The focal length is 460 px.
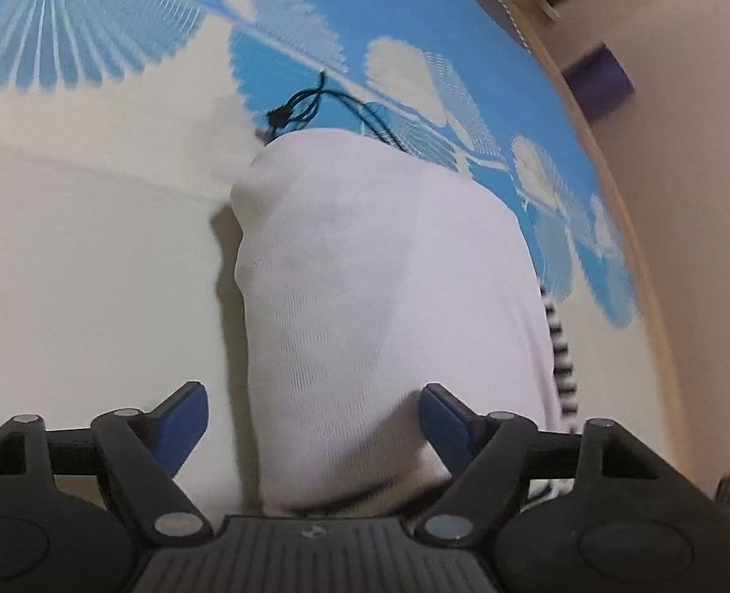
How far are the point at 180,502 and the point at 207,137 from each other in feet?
0.820

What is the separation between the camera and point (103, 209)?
0.189 m

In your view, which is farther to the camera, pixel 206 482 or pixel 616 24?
pixel 616 24

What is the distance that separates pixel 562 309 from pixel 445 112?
0.288m

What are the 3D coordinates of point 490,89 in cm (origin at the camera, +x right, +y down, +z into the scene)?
(22.0, -34.8, 70.5)

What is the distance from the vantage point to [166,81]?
25.5 centimetres

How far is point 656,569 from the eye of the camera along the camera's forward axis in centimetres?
4.7

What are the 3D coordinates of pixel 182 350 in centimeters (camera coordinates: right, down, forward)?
(-8.2, 2.5, 19.7)

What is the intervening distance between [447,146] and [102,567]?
505mm

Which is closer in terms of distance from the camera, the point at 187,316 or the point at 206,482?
the point at 206,482

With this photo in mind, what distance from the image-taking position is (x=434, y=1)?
727mm

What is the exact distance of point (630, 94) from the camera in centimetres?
127.2

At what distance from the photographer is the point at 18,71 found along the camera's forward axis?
17.9 centimetres

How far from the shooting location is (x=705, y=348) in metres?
1.070

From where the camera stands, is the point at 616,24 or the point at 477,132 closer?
the point at 477,132

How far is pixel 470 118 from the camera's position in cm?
57.7

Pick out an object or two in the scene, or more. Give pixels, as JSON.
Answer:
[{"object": "small white garment", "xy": [379, 299]}, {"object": "black cable", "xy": [311, 105]}]

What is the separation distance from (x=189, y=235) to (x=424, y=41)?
1.736 feet
